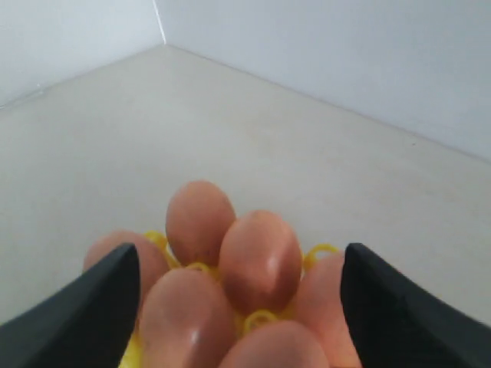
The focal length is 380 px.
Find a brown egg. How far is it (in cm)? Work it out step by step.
Location: (259, 266)
Endpoints: (256, 211), (264, 308)
Size in the image = √((264 - 256)² + (308 - 211)²) = 97 px
Real size ≈ 4.7 cm
Distance from the camera = focal length × real size / size in the image = 380 × 4.7 / 97 = 18.4 cm
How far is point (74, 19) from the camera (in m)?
0.60
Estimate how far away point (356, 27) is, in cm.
34.5
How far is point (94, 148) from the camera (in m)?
0.44
